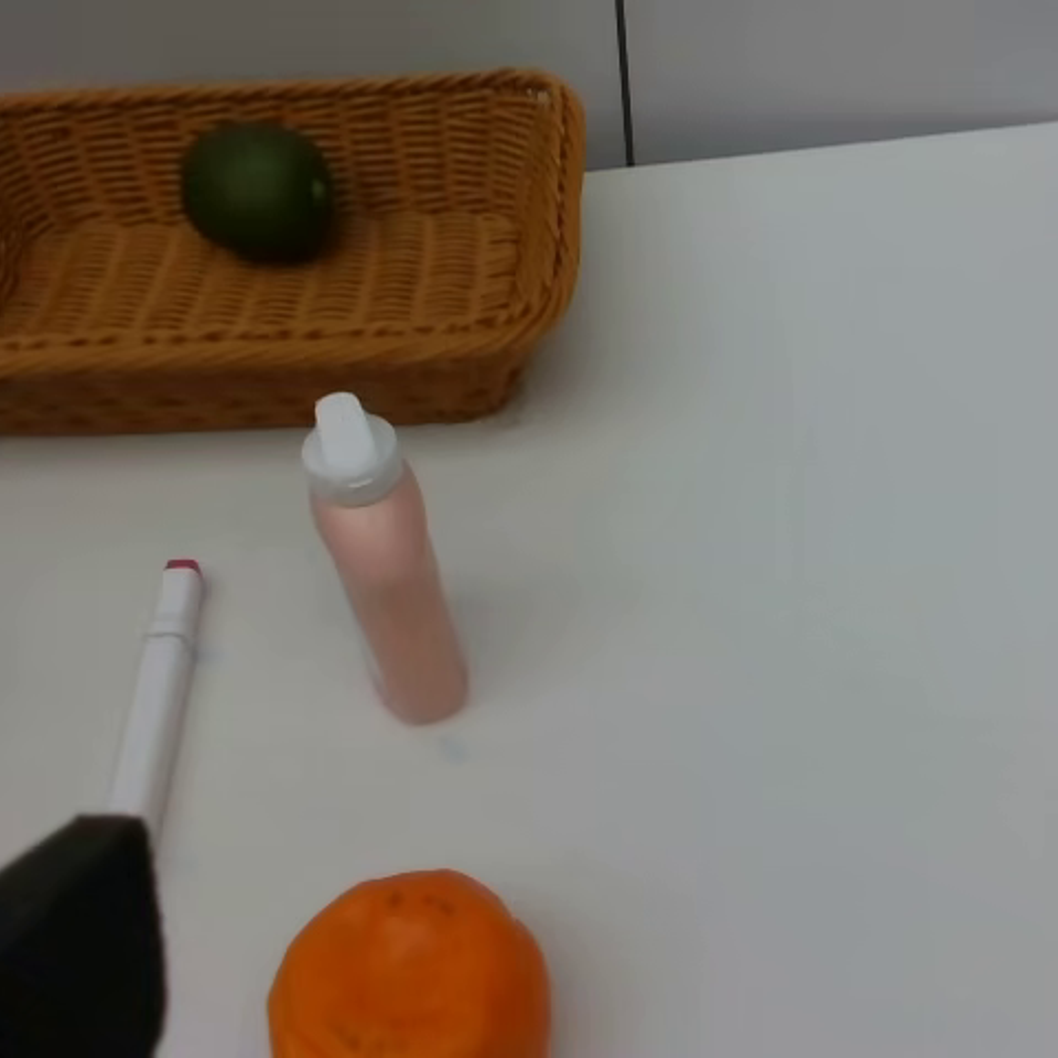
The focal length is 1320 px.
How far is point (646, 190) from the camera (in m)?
0.661
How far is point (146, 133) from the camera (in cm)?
63.5
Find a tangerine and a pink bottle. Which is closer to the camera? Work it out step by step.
Tangerine: at (413, 970), depth: about 33.8 cm
Pink bottle: at (391, 574), depth: about 37.8 cm
Depths: 33.8 < 37.8
Closer: tangerine
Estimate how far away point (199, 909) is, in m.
0.411
